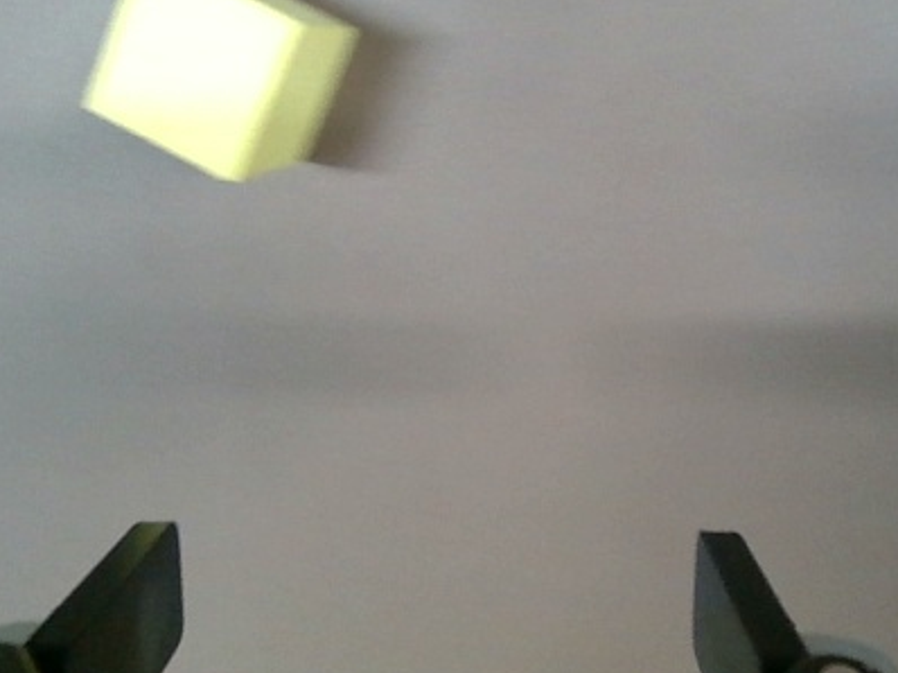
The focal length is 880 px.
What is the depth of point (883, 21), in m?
0.31
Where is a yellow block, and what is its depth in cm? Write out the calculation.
Location: (219, 66)
Edges: (108, 25), (325, 114)
Apparent size = √((325 − 108)² + (114 − 25)²) = 235 px
Physical size ≈ 8.6 cm
Depth = focal length × physical size / apparent size = 880 × 8.6 / 235 = 32.2 cm
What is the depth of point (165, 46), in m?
0.30
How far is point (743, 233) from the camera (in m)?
0.34
